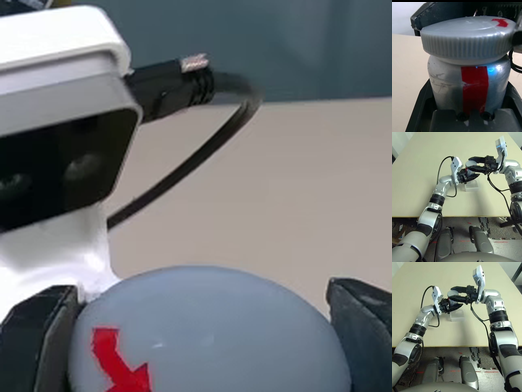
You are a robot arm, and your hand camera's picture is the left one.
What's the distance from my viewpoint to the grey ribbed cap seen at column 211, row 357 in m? The camera is separated from the grey ribbed cap seen at column 211, row 357 by 0.106 m.
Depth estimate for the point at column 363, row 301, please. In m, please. The range from the camera to the point at column 363, row 301 is 0.111 m.
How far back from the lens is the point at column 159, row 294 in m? Relative to the camera, the point at column 159, row 294 sits at a depth of 0.119 m.
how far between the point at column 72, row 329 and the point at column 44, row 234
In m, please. The estimated distance from the point at column 44, row 234 to the point at column 72, row 329 is 0.060 m.
